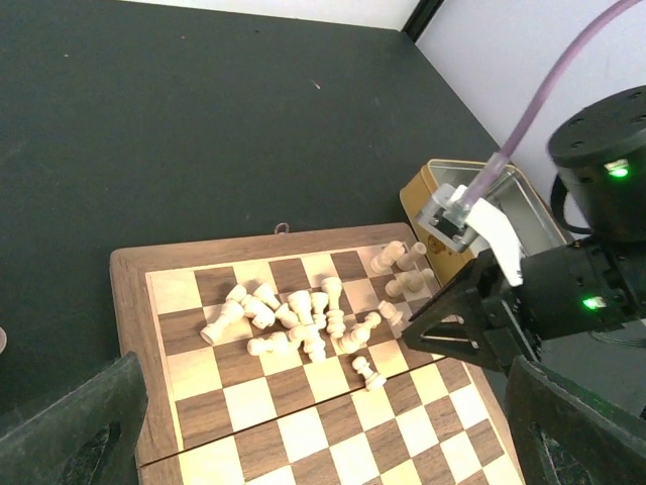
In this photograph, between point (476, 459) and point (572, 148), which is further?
point (476, 459)

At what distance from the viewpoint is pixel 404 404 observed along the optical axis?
314 mm

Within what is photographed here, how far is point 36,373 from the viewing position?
0.24m

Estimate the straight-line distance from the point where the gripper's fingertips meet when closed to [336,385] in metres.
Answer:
0.21

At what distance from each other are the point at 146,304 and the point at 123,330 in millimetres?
23

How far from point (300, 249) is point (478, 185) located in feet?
0.53

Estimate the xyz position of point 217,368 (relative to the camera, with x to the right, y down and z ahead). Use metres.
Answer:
(-0.073, 0.083, 0.268)

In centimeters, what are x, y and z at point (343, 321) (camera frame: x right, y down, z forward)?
(1.6, 6.4, 33.0)

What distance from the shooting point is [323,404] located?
0.938ft

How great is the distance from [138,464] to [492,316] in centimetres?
22.4

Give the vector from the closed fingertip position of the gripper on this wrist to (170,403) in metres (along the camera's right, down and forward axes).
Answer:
(-0.097, 0.065, 0.149)

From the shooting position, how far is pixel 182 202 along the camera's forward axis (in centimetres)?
35.2

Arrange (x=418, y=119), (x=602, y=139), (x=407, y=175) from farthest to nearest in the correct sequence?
(x=418, y=119)
(x=407, y=175)
(x=602, y=139)

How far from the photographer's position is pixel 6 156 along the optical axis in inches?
12.08

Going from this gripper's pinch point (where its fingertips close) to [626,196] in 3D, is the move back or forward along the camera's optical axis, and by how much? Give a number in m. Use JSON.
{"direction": "forward", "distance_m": 0.094}

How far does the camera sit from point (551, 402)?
0.249 ft

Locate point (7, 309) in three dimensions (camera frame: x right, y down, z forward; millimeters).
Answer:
(-207, 42, 255)

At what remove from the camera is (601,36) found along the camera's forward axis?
0.57 meters

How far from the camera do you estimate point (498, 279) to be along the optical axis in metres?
0.26

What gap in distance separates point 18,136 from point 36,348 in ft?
0.59

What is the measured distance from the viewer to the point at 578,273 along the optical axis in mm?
232

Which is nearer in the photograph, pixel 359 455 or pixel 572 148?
pixel 572 148

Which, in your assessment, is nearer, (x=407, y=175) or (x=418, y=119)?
(x=407, y=175)

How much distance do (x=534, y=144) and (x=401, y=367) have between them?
53.1 cm

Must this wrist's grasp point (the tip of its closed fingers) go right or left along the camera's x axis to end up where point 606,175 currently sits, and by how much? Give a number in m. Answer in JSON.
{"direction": "right", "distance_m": 0.134}

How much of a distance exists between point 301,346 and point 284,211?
0.15 m

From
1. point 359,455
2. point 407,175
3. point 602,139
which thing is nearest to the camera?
point 602,139
